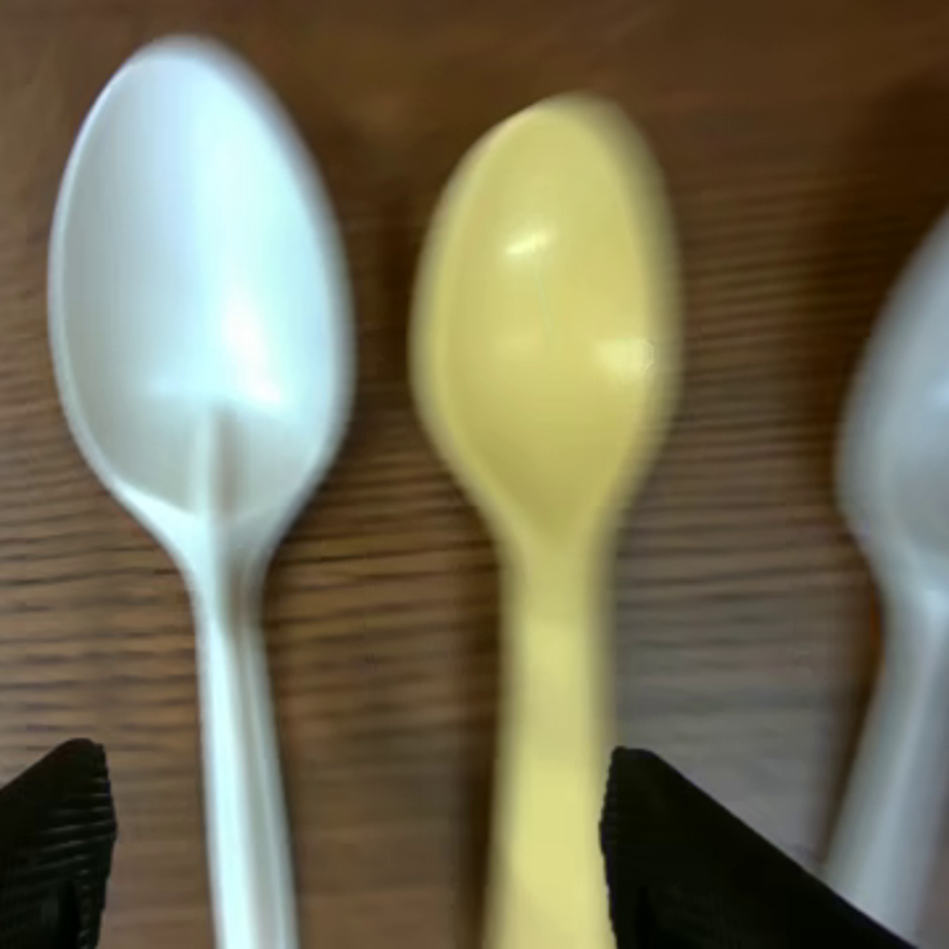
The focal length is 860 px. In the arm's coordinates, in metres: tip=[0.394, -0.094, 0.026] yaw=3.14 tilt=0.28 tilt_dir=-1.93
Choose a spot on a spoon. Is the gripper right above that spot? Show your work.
Spoon: at (196, 272)
Where the gripper would land: (332, 658)
Offset right in the picture ≈ -0.018 m
Offset up in the picture ≈ 0.057 m
Picture right, in the arm's axes = (cos(yaw), sin(yaw)) = (cos(3.14), sin(3.14)) = (-1.000, 0.002)
Picture up, in the arm's axes = (-sin(yaw), cos(yaw)) = (-0.002, -1.000)
Move = offset right · picture right + offset up · picture up = -0.018 · (-1.000, 0.002) + 0.057 · (-0.002, -1.000) = (0.018, -0.057) m
Target = tip + move = (0.394, -0.094) + (0.018, -0.057) = (0.412, -0.151) m
Distance to move = √(0.018² + (-0.057)²) = 0.060 m
Lined up (within 0.02 m)? 0.060 ≥ 0.02, so no
